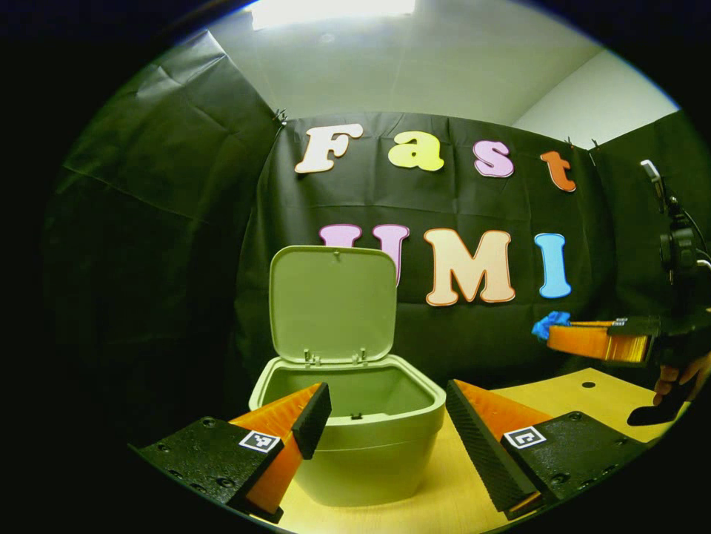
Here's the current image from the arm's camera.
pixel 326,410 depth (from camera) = 12.6 centimetres
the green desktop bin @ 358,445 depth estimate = 17.2 centimetres
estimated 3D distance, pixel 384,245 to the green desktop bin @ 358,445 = 68.6 centimetres
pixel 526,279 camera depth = 67.9 centimetres
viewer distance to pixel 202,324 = 62.8 centimetres
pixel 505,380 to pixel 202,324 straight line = 109.2 centimetres
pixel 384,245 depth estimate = 78.7 centimetres
